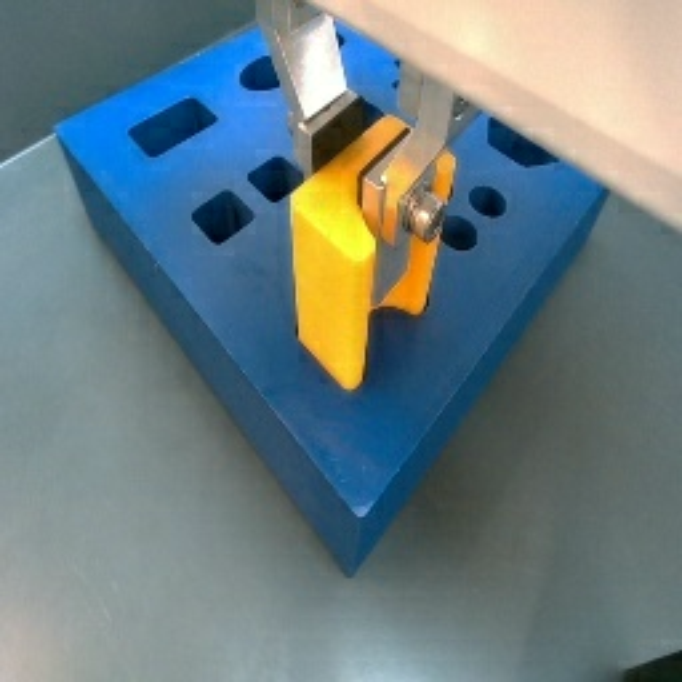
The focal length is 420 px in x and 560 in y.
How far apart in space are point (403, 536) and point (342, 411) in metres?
0.06

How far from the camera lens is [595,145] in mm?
64

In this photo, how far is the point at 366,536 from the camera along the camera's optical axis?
0.15 m

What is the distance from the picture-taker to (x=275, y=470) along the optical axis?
17.7 cm

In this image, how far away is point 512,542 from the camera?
0.575 ft

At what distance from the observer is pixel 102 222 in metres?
0.23

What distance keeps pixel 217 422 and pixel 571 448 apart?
0.17 meters

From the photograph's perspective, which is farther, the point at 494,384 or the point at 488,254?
the point at 494,384

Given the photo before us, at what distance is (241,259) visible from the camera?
0.18 metres

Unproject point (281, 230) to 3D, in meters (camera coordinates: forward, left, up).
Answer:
(0.190, 0.024, 0.038)

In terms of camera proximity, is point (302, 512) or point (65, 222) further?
point (65, 222)

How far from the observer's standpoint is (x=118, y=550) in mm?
168

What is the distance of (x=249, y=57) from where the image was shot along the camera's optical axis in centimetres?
26.5

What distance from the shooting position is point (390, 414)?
14.7 centimetres

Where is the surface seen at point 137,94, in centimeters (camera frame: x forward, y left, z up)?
(23.9, 11.4, 10.7)

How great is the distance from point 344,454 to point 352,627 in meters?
0.06

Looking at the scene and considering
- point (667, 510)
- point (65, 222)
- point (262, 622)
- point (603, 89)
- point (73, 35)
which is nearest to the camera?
point (603, 89)

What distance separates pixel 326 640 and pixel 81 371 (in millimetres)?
154

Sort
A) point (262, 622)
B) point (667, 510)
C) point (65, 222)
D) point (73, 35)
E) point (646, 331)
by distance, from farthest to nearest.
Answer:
point (73, 35) > point (65, 222) > point (646, 331) > point (667, 510) > point (262, 622)

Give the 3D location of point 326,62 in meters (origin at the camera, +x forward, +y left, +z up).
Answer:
(0.124, 0.002, 0.063)

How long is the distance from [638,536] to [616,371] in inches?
2.72

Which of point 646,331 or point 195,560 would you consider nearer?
point 195,560

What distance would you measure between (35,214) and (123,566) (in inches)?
7.66
